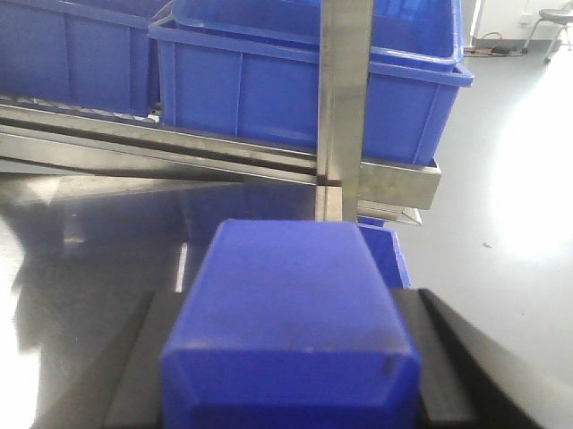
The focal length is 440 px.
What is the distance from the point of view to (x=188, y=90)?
2.304 ft

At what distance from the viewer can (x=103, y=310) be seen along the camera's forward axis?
0.435 metres

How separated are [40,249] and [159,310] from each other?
494mm

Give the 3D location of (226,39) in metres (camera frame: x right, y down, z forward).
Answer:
(-0.087, -0.233, 0.651)

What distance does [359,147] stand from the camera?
2.104 ft

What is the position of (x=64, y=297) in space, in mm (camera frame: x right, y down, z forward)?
(-223, 99, 449)

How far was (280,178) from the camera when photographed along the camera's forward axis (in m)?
0.690

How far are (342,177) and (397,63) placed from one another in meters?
0.184

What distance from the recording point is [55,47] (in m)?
0.725

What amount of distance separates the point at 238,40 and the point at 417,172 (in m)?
0.338

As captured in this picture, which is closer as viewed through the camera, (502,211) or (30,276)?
(30,276)

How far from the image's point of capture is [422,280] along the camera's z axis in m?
1.662

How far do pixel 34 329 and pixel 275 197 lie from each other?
0.340 meters

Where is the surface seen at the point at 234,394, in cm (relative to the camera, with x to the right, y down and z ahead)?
(-0.8, 3.0, 6.7)

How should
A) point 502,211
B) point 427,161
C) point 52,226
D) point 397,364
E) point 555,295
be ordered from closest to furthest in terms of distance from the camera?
1. point 397,364
2. point 52,226
3. point 427,161
4. point 555,295
5. point 502,211

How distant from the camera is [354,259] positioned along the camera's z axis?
0.315ft

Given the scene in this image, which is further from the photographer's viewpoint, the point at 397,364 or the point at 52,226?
the point at 52,226

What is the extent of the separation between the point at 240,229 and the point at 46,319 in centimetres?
39.4

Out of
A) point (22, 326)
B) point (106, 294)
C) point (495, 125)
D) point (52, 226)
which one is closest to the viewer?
point (22, 326)

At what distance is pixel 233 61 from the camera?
67.2 cm

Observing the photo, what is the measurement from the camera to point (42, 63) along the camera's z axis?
2.424 ft

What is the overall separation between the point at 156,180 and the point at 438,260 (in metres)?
1.376

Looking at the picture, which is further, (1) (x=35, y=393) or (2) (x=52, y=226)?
(2) (x=52, y=226)
